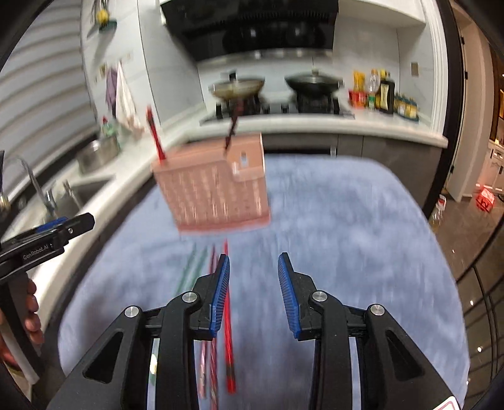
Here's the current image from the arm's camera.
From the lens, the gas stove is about 97.9 centimeters away.
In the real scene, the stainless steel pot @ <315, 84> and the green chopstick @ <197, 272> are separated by 93.7 centimeters, point to point.
